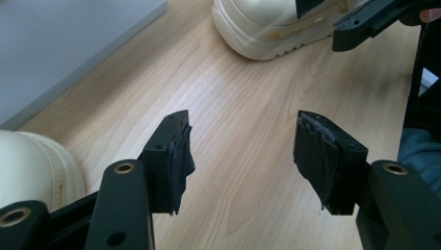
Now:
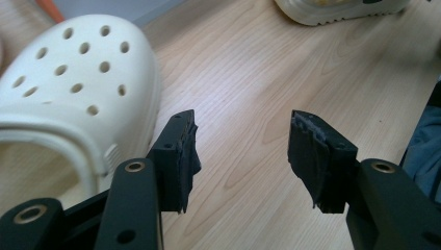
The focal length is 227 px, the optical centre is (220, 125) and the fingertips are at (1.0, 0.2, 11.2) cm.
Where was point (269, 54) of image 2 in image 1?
[224, 106]
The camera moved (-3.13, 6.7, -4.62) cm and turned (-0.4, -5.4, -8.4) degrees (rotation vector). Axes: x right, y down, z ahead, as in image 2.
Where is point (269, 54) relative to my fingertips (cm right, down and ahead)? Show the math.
In image 1: (224, 106)
Lens distortion: small
Without the rotation = (224, 106) rotated by (0.4, 5.4, 8.4) degrees = (248, 107)
Shift in y = 107 − 54 = 53 px
Pixels from centre = 107 − 125 = -18 px
Depth = (focal length × move down − pixels from centre × move ahead) / shift = (227 × 6.7 − (-18) × (-4.62)) / 53 = (1520.9 − 83.16) / 53 = 1437.74 / 53 = 27.1 cm
Right of the camera = (x − centre x) × depth / focal length = (269 − 220) × 27.1 / 227 = 5.8 cm
Down from the camera = (y − centre y) × depth / focal length = (54 − 125) × 27.1 / 227 = -8.5 cm
Offset = (right, down, depth) − fingertips = (5.8, -8.5, 27.1) − (1.0, 0.2, 11.2) = (4.8, -8.7, 15.9) cm
If I closed now, would that point be between the fingertips? no
